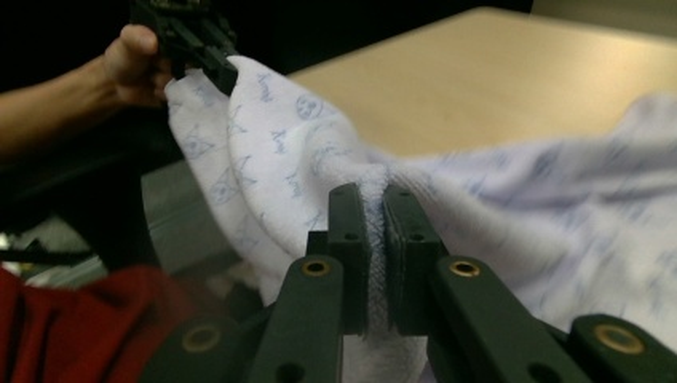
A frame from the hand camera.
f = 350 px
(1) Which is nearer in depth, the spot at <162, 72> or the spot at <613, 101>?
a) the spot at <613, 101> b) the spot at <162, 72>
Solution: b
(2) Looking at this photo, what's the depth of the spot at <34, 138>?
a) 16 inches b) 23 inches
Solution: a
(3) Please report how much more distance separates the camera from the spot at <629, 74> than from the spot at <610, 131>.
a) 2 inches b) 3 inches
Solution: b
(4) In this picture, how far from the camera is the spot at <415, 69>?
a) 13 inches b) 22 inches
Solution: b
